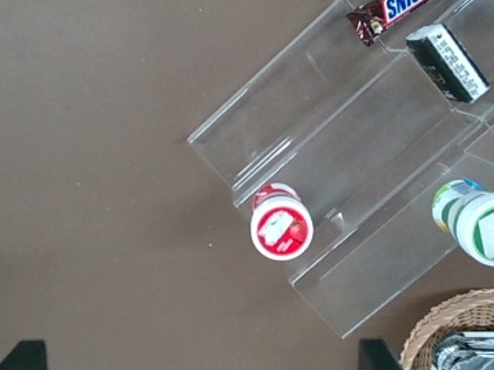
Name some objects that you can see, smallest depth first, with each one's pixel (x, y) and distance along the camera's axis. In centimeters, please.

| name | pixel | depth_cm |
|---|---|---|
| chocolate bar | [449, 65] | 43.8 |
| white red lidded container | [281, 227] | 44.7 |

